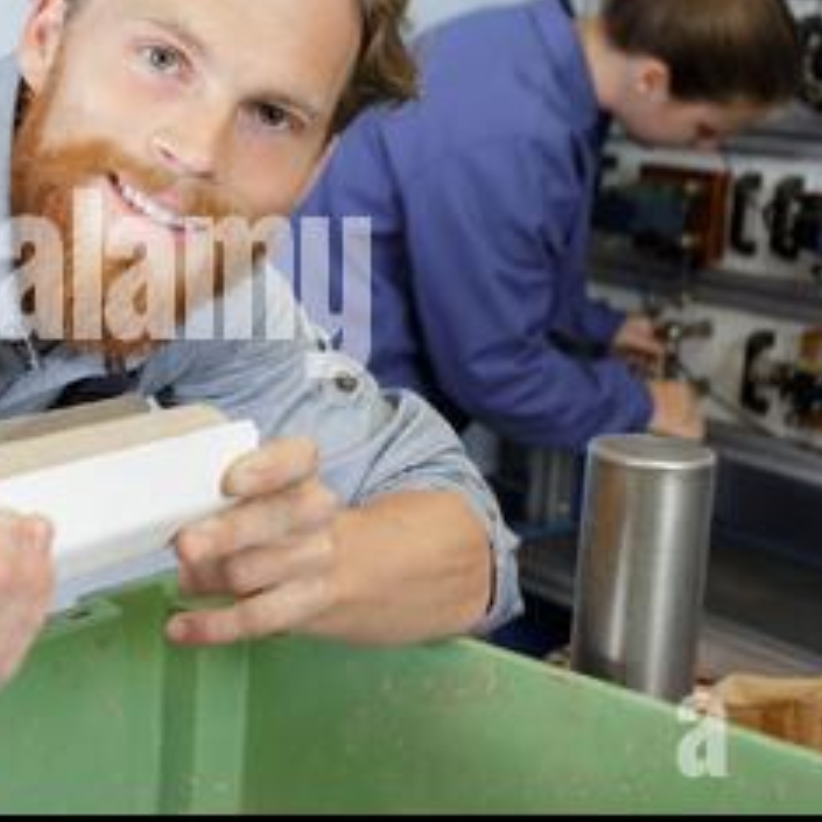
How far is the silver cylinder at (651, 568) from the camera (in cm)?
97.3
